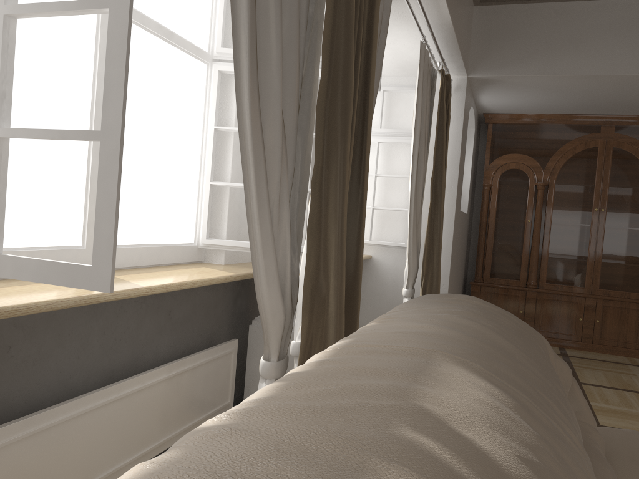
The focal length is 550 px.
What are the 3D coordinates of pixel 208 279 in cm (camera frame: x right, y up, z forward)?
(-44, -16, 217)

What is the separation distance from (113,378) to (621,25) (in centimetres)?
414

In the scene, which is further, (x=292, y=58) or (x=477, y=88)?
(x=477, y=88)

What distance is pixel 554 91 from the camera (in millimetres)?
4669

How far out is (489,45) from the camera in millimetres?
4358

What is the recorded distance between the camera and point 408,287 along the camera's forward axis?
3.99 metres

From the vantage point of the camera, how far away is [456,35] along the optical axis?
11.6ft

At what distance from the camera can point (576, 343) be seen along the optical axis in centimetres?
541

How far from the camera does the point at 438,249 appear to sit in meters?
3.89

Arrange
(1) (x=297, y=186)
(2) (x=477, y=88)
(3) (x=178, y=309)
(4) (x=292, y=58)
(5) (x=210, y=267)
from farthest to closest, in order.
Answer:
(2) (x=477, y=88) > (5) (x=210, y=267) > (3) (x=178, y=309) > (1) (x=297, y=186) > (4) (x=292, y=58)

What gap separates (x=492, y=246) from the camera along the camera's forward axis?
5.73m

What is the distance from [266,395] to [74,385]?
1549mm

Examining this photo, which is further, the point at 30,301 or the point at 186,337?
the point at 186,337

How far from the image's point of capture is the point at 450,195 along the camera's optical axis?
447 centimetres

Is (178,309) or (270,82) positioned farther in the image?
(178,309)

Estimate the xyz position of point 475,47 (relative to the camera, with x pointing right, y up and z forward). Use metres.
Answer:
(1.24, 1.52, 4.39)

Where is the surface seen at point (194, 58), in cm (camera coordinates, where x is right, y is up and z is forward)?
(-59, 85, 259)

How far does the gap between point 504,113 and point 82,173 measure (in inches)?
184

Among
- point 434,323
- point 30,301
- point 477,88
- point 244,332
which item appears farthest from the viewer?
point 477,88

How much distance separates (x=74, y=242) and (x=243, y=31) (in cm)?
114

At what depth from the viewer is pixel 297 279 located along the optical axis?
1776mm

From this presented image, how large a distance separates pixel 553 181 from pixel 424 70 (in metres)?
2.65

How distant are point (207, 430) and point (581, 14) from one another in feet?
15.1
